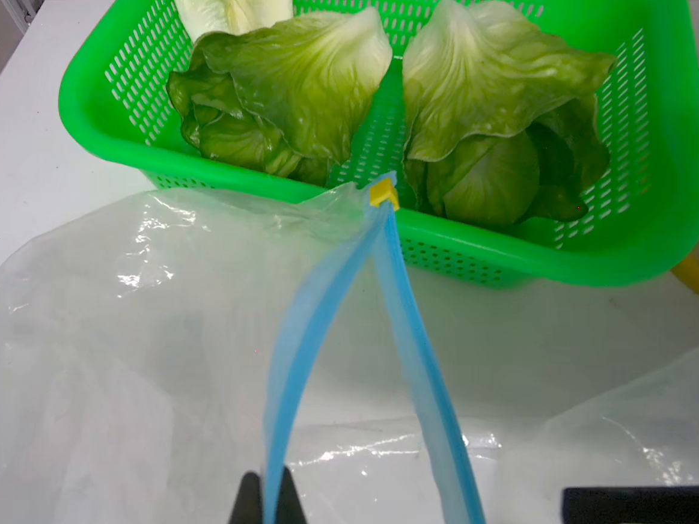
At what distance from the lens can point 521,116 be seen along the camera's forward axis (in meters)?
0.23

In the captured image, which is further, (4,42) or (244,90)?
(4,42)

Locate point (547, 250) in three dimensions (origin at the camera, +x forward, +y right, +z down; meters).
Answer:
(0.223, 0.091, -0.005)

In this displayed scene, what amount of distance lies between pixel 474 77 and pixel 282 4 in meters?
0.16

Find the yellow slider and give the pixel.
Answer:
[384, 196]

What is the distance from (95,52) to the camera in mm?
253

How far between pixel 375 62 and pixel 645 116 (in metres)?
0.16

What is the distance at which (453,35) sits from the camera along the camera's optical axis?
28.5cm

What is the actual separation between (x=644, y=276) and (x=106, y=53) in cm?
34.1

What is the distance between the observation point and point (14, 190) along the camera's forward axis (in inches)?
12.19

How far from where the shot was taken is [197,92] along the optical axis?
0.845ft

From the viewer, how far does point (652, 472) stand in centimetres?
27.6

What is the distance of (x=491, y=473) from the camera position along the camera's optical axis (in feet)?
0.87

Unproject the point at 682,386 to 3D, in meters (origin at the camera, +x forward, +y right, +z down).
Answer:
(0.301, 0.196, 0.071)

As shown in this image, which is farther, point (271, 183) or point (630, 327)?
point (630, 327)

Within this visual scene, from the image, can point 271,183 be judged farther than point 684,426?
No

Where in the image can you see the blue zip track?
(304, 341)

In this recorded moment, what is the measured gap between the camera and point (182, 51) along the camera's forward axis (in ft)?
1.11

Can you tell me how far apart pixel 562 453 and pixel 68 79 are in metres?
0.38
